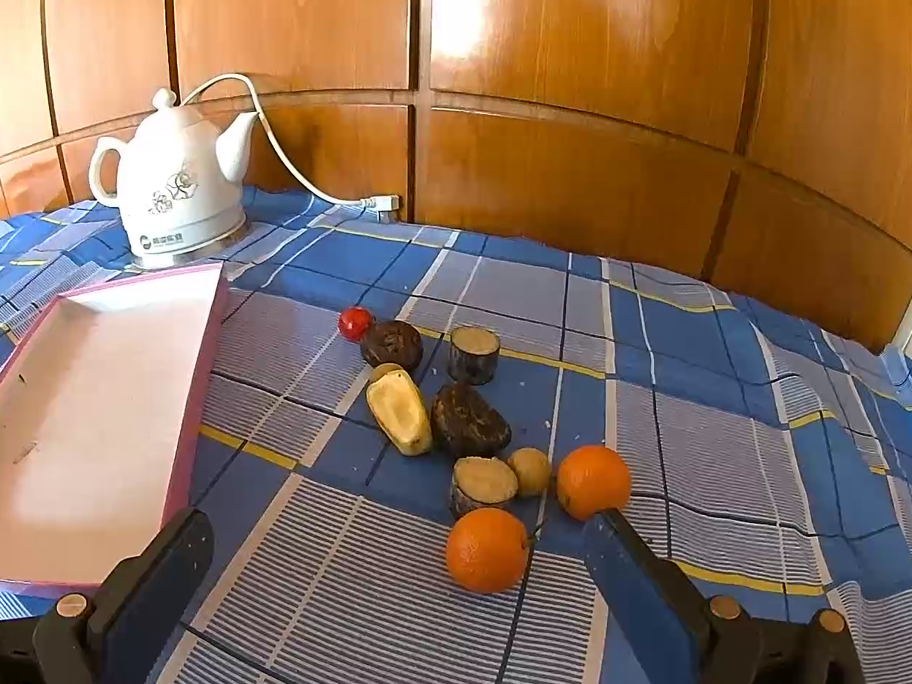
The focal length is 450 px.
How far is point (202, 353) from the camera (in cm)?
27.5
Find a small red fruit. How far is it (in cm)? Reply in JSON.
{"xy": [355, 322], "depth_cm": 32.6}
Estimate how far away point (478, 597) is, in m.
0.187
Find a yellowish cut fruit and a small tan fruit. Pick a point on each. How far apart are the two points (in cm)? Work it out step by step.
Yellowish cut fruit: pixel (398, 415), depth ≈ 24.7 cm
Small tan fruit: pixel (529, 470), depth ≈ 22.3 cm
Gap in the image plane ≈ 7.3 cm
Depth gap = 24.7 - 22.3 = 2.4 cm
Straight-line distance = √(gap in the image plane² + depth gap²) = √(7.3² + 2.4²) = 7.7 cm
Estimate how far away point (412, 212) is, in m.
0.549
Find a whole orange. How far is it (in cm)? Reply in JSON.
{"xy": [485, 549], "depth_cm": 17.6}
